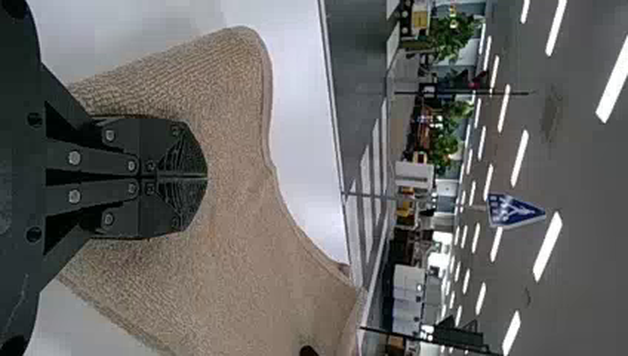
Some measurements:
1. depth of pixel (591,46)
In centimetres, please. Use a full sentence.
Pixel (591,46) lies at roughly 388.8 cm from the camera.
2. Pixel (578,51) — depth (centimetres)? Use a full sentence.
From the lens, pixel (578,51) is about 424.2 cm away.
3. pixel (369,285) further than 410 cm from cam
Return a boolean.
True
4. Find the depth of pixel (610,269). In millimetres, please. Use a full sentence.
Pixel (610,269) sits 3129 mm from the camera.
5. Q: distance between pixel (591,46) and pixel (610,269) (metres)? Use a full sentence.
Measured in 3D, the distance from pixel (591,46) to pixel (610,269) is 2.655 m.
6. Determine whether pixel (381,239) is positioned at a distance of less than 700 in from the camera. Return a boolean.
True
